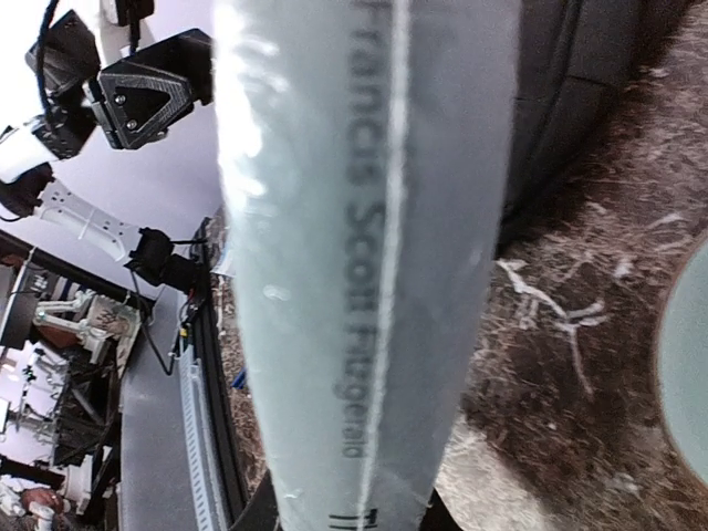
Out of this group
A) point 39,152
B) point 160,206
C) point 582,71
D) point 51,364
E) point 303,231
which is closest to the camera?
point 303,231

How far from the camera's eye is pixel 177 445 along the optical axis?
19.69 inches

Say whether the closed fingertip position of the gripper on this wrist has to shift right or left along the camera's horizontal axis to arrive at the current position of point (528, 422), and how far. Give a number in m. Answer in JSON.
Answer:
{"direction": "right", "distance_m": 0.107}

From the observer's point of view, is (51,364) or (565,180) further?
(51,364)

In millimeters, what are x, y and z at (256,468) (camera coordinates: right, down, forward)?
(-92, 212, 350)

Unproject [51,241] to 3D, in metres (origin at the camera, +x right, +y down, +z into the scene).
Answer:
(-0.705, -0.058, 0.725)

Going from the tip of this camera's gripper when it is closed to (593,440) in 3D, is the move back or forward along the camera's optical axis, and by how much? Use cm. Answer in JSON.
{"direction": "forward", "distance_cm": 6.3}

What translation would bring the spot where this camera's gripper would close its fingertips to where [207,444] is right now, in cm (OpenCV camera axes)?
(-17.6, 17.8, 33.7)

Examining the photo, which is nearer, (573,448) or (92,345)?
(573,448)

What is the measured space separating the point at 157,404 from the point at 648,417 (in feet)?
2.39

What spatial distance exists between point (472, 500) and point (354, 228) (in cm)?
8.1

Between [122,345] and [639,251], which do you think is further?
[122,345]

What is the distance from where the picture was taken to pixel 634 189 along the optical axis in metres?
0.19

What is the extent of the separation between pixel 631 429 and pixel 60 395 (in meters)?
4.01

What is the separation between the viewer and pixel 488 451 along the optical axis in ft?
0.65

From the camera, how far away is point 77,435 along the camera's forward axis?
2.64 metres

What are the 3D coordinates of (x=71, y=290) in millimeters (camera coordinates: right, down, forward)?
(-812, 73, 928)

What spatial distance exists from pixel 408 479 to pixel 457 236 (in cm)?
4.4

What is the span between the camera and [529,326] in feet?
0.70

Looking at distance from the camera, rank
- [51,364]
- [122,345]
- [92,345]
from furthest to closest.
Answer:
[51,364], [92,345], [122,345]

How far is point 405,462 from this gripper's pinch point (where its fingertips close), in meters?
0.04

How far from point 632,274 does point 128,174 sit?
883 mm

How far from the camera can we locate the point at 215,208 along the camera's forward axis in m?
0.88

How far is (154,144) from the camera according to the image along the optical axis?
730mm

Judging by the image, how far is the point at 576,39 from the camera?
192 mm

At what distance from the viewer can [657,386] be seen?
142mm

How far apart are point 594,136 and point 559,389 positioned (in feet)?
0.59
